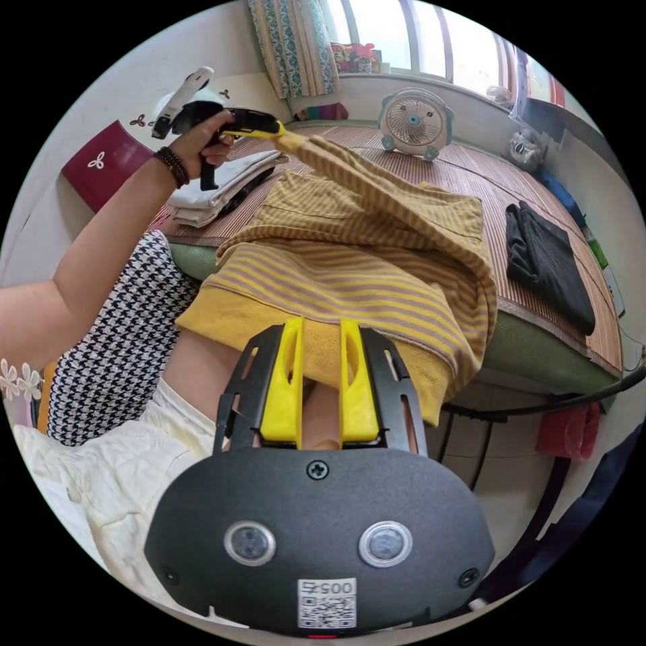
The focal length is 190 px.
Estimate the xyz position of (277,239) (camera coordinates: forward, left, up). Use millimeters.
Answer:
(402, 112, 200)

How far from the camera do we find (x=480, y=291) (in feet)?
0.889

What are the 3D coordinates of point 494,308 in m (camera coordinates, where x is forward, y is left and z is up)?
(0.254, -0.300, 0.031)

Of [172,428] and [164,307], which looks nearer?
[172,428]

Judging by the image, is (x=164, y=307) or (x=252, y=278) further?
(x=164, y=307)

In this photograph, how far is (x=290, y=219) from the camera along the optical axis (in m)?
0.411

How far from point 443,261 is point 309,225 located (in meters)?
0.294

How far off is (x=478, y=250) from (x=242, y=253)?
46.7 cm

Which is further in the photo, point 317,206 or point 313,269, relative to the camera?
point 317,206

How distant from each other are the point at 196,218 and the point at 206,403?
535 mm

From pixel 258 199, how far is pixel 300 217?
252mm

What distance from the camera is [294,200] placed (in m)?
0.436

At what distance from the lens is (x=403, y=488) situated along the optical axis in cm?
3.9

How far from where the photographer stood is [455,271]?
0.984 feet

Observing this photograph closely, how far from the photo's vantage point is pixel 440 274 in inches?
11.97

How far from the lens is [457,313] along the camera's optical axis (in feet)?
0.907

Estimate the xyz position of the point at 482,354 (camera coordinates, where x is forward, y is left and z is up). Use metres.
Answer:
(0.248, -0.262, -0.047)

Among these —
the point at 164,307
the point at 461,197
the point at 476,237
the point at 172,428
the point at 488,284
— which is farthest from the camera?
the point at 164,307

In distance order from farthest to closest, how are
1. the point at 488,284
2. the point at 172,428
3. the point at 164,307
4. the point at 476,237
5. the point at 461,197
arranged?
the point at 164,307 > the point at 461,197 > the point at 476,237 > the point at 488,284 > the point at 172,428

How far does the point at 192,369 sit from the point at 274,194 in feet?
1.589

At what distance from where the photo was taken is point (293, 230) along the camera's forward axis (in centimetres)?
38.6

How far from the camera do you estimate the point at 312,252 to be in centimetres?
37.3

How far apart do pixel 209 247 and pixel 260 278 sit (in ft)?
1.114
